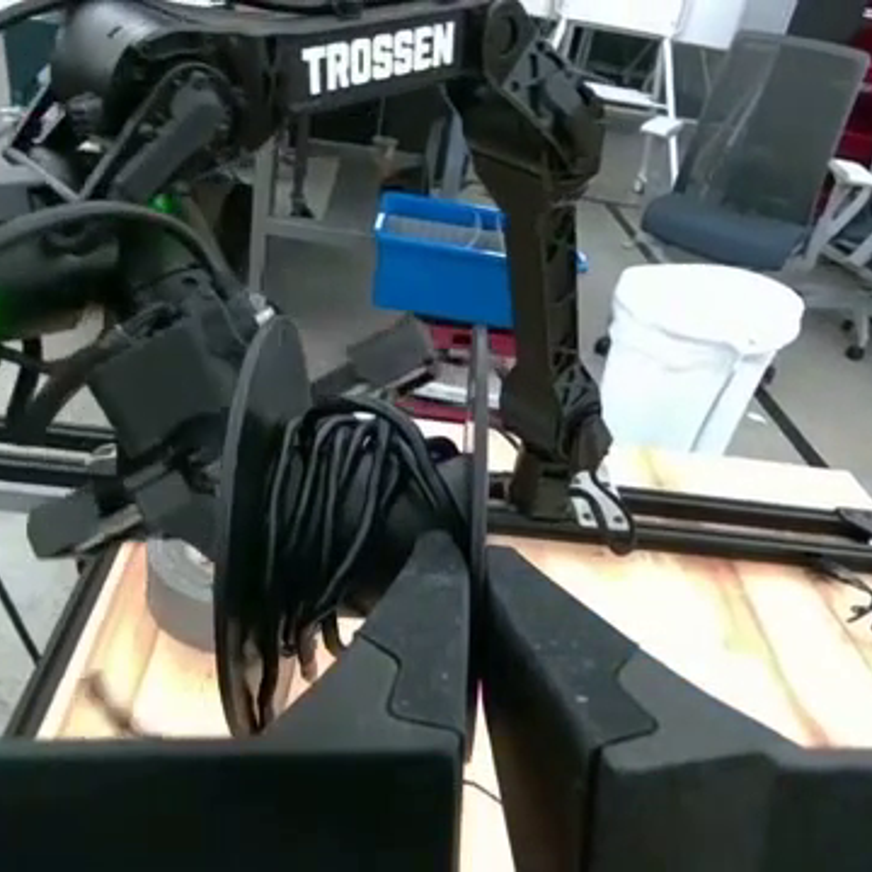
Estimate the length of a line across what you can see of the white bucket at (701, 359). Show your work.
True span ≈ 38.0 cm
Edge pixels: (609, 346), (767, 371)
Span in the image = √((767 - 609)² + (371 - 346)²) = 160 px
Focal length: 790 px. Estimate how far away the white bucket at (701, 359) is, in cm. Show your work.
Depth = focal length · true span / span in the image = 790 · 38.0 / 160 = 187.6 cm
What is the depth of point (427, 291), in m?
2.12
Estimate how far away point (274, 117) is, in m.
0.34
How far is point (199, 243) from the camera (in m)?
0.33
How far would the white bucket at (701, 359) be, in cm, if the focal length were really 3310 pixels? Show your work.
Depth = focal length · true span / span in the image = 3310 · 38.0 / 160 = 786.1 cm
